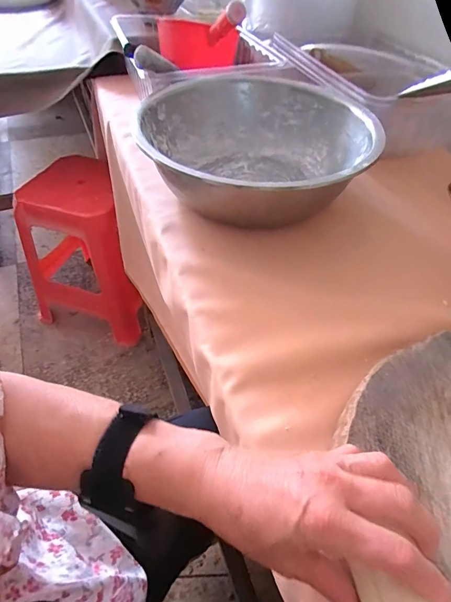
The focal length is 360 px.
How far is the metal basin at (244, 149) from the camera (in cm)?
54.0
